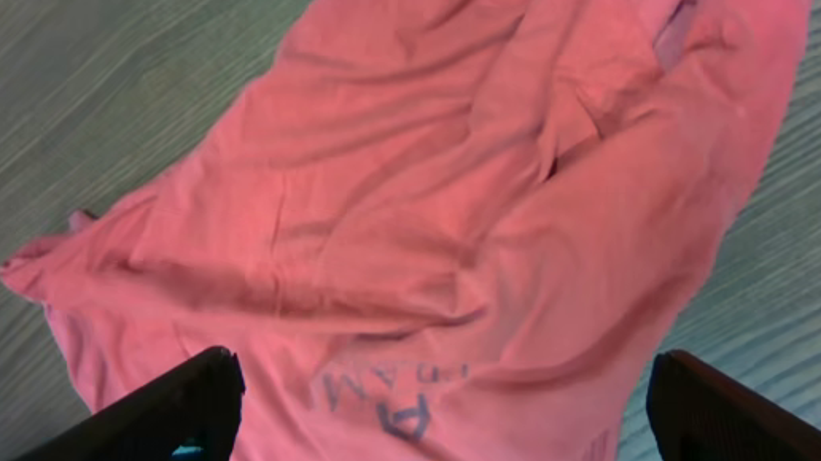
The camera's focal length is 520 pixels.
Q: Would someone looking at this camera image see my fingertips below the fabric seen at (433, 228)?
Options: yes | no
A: yes
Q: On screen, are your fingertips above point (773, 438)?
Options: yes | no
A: yes
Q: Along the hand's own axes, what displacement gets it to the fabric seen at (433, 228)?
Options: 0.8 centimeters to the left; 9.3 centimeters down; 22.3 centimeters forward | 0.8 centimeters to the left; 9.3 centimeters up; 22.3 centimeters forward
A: 0.8 centimeters to the left; 9.3 centimeters down; 22.3 centimeters forward
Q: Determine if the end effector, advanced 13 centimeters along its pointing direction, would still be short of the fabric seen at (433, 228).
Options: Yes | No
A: Yes
